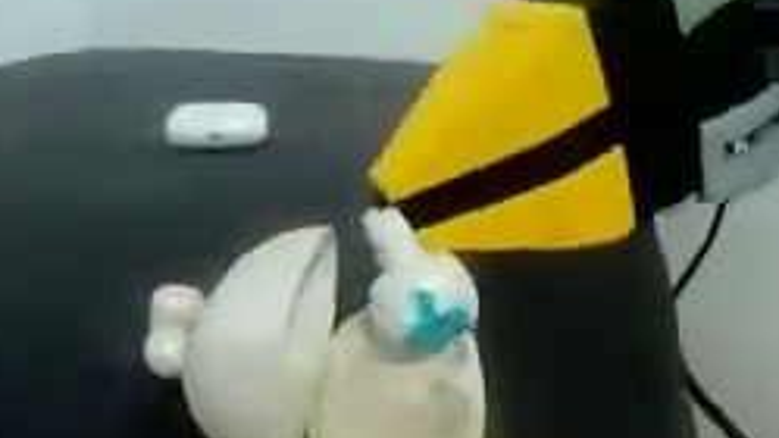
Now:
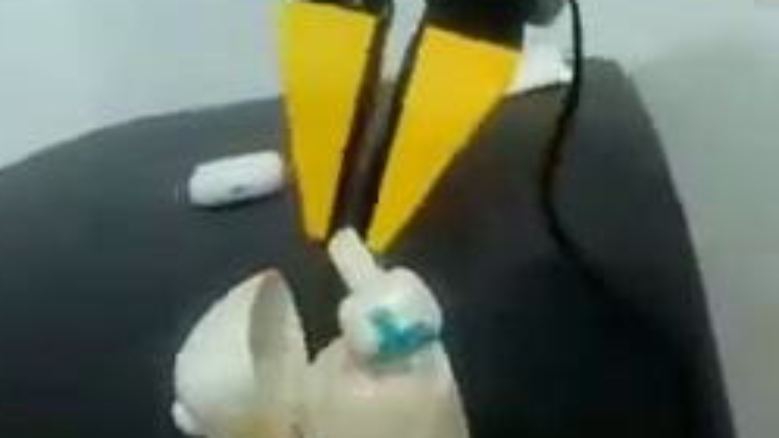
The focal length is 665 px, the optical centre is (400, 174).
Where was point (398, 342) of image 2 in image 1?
moved
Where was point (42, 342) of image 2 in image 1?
[1, 258]
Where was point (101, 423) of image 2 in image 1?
[60, 353]
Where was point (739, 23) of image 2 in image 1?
hidden
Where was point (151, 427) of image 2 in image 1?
[114, 364]
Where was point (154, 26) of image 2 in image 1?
out of view
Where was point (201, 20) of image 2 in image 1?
out of view
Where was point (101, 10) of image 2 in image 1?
out of view
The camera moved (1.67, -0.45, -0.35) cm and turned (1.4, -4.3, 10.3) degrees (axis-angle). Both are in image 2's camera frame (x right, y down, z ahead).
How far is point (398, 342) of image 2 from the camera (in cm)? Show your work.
In image 1: it moved, so can't triangulate
Estimated depth ≈ 11.0 cm
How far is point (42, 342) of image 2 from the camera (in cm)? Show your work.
In image 1: (1, 258)
Lens distortion: too large to triangulate
Estimated depth ≈ 23.5 cm
